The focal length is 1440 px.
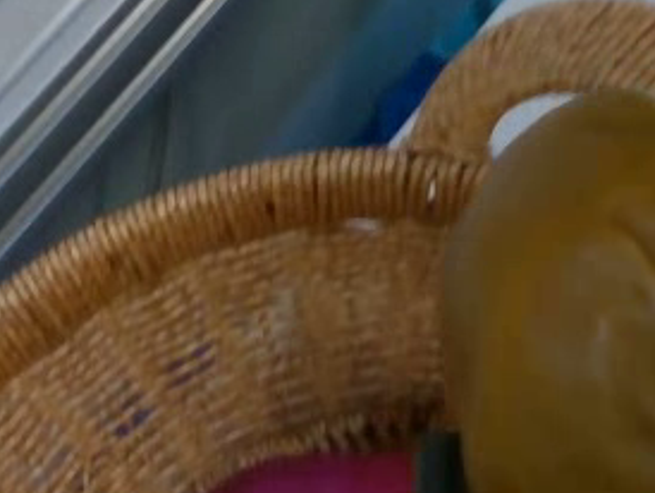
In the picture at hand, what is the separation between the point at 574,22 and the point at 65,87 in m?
0.212

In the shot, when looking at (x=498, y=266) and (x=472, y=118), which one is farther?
(x=472, y=118)

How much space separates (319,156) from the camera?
0.369 meters

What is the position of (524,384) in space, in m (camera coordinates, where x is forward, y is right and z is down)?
(0.152, 0.021, 0.015)

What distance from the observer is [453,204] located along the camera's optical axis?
359 millimetres

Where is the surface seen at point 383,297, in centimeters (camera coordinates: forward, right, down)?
(37.9, 1.5, 1.4)

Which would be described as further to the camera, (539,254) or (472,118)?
(472,118)

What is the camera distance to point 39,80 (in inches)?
18.83

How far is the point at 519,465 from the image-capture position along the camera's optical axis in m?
0.153

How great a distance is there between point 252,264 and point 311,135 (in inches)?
12.93

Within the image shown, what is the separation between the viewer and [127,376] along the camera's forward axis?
37.1 centimetres

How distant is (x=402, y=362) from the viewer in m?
0.386

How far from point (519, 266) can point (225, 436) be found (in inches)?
9.33

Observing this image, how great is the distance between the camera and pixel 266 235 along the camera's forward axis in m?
0.372

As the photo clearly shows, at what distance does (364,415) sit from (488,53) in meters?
0.108

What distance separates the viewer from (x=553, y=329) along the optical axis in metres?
0.151

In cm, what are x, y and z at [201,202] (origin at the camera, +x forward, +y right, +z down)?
(36.1, -3.1, -1.1)

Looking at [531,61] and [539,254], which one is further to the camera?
[531,61]

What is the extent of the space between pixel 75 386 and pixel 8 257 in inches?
5.46

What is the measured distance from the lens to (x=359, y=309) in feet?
1.247
